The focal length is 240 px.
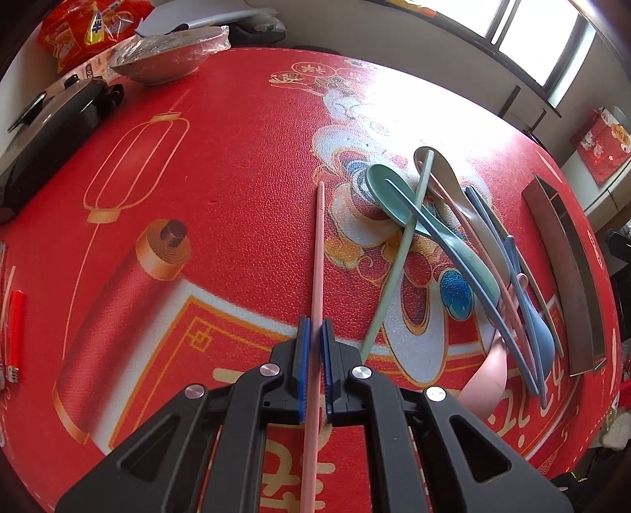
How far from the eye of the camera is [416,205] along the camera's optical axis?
15.9cm

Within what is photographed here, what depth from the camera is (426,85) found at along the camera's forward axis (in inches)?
14.90

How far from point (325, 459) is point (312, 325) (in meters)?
0.077

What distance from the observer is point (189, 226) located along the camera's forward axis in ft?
0.479

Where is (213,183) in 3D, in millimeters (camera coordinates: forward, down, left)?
(165, -59, 75)

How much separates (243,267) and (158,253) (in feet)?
0.195

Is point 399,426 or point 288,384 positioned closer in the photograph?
point 399,426

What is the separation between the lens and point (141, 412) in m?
0.090

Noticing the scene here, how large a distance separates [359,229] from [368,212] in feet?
0.060

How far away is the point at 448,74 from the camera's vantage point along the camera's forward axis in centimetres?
84.1

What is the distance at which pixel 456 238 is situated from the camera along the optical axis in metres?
0.153

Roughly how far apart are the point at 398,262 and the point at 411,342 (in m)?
0.050

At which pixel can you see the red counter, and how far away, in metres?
[236, 158], 0.180 metres

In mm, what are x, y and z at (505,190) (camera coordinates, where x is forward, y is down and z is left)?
(241, -97, -260)

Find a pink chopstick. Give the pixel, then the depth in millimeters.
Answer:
(318, 253), 150 millimeters

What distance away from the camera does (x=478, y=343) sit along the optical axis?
13.9cm

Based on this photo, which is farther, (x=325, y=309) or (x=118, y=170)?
(x=118, y=170)

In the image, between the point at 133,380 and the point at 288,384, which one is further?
the point at 133,380

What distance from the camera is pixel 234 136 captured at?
0.634 feet
